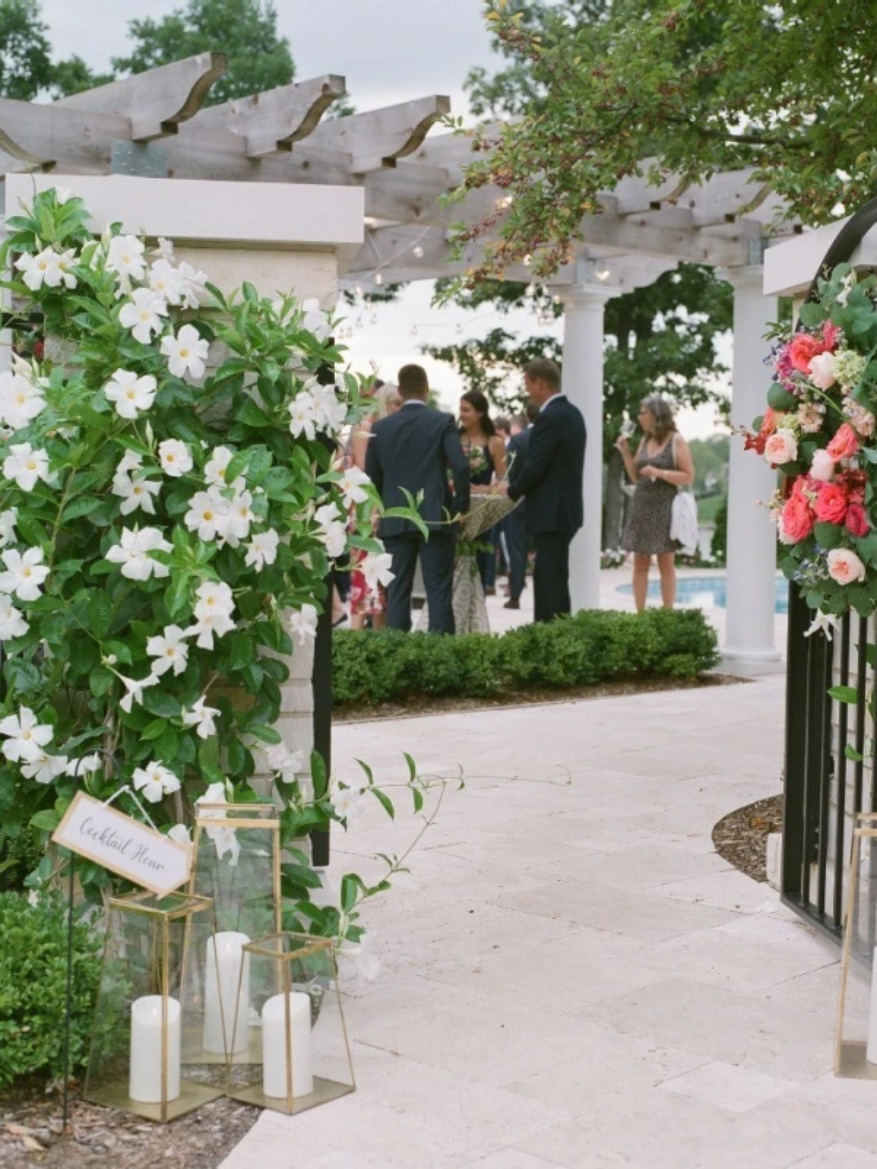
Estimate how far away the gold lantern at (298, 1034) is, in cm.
291.4
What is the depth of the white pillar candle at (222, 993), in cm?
295.3
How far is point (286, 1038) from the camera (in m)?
2.90
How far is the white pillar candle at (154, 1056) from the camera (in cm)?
284.4
